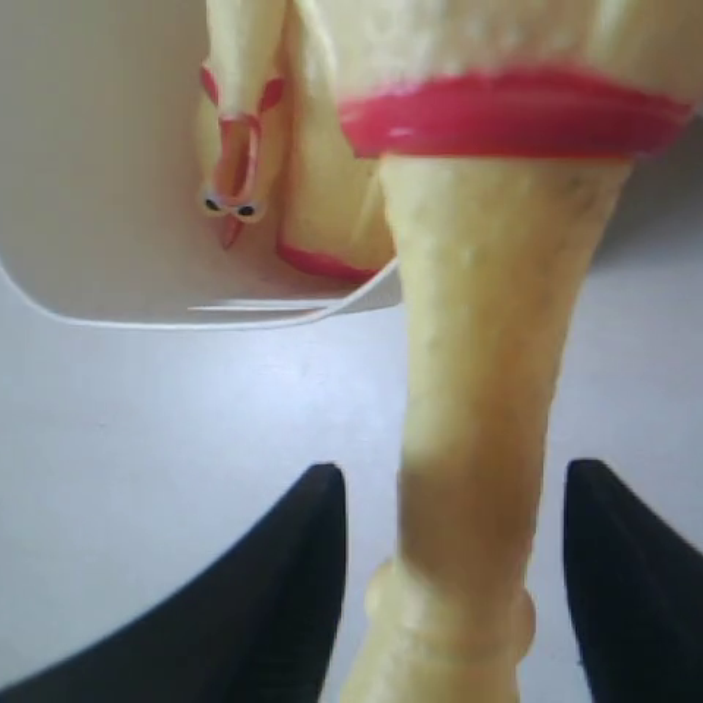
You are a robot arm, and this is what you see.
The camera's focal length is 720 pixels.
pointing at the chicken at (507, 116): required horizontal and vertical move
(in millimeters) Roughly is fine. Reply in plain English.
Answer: You'd go 7 mm to the right and 64 mm up.
